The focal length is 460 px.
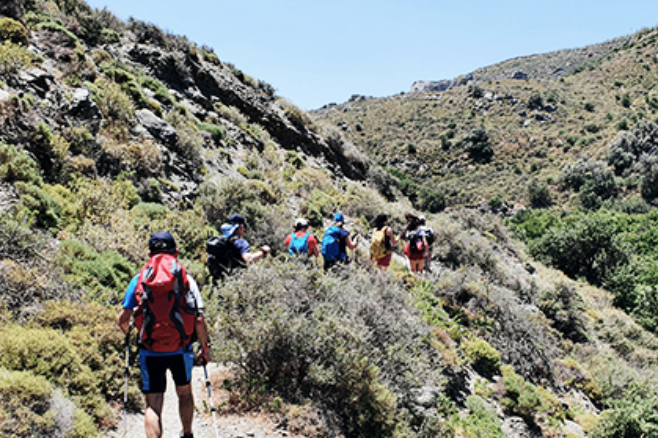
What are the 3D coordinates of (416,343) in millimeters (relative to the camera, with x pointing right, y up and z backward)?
(1506, -2118, -7776)

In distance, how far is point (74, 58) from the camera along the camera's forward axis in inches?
609

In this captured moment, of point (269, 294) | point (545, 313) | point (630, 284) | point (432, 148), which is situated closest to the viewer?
point (269, 294)

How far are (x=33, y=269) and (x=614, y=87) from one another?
89479 mm

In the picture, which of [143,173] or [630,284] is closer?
[143,173]

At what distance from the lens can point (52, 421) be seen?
12.8 feet

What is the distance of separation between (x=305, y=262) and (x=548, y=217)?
1525 inches

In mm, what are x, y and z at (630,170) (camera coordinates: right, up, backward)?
(37384, 5999, -56326)

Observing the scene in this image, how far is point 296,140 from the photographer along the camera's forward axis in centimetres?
2437

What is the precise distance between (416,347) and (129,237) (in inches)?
245

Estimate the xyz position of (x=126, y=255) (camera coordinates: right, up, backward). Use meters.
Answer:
(-4.05, -0.73, -9.43)

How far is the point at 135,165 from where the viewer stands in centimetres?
1285

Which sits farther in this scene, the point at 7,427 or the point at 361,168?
the point at 361,168

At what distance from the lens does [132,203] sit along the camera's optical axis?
11628 millimetres

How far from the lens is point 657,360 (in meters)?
15.9

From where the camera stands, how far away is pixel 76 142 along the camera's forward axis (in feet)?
38.8

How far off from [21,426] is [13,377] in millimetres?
558

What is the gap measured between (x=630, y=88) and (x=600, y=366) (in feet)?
255

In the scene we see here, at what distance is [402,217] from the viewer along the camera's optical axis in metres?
19.9

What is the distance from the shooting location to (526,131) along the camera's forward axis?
69.4 m

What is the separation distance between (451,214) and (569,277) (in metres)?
8.43

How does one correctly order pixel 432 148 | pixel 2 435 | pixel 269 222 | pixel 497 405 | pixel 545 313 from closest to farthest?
pixel 2 435 < pixel 497 405 < pixel 269 222 < pixel 545 313 < pixel 432 148

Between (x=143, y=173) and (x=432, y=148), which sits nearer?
(x=143, y=173)
